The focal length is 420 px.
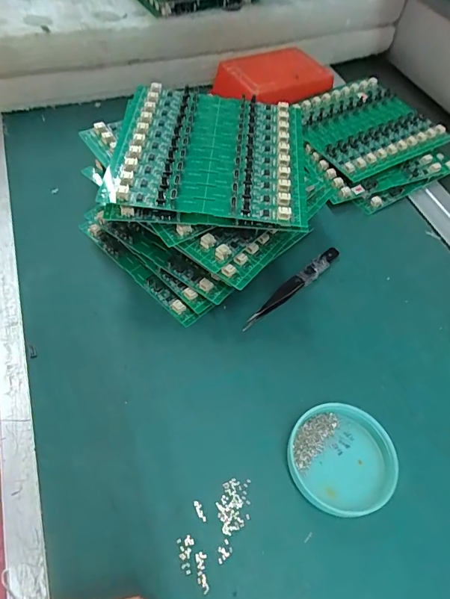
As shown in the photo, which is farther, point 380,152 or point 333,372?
point 380,152

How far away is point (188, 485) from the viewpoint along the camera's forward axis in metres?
0.248

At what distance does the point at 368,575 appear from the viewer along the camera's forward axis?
231mm

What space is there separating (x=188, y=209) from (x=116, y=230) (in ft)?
0.291

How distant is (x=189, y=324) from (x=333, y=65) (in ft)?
1.542

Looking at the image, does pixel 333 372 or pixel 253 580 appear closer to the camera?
pixel 253 580

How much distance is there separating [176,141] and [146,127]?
28mm

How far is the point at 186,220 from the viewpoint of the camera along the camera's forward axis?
0.275m

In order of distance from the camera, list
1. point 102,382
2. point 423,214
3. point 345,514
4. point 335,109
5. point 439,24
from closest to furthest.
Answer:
point 345,514, point 102,382, point 423,214, point 335,109, point 439,24

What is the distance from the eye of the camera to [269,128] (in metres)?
0.331

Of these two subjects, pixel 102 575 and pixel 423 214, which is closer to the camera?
pixel 102 575

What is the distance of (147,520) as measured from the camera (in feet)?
0.774

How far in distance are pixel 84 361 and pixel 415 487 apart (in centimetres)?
22.8

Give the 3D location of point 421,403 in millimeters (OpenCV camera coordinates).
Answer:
(137, 73, 293)

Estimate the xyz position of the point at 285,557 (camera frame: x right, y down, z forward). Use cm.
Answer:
(3.4, 14.3, 23.2)

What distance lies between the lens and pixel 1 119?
44.4 centimetres

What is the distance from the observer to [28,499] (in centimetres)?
23.6

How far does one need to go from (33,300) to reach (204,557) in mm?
216

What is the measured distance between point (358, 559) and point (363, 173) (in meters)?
0.327

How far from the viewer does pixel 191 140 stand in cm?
31.4

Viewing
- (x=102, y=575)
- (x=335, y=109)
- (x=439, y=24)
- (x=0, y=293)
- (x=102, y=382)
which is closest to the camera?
(x=102, y=575)

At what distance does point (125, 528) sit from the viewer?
233 mm

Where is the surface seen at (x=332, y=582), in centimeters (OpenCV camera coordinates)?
(5.8, 15.4, 22.7)
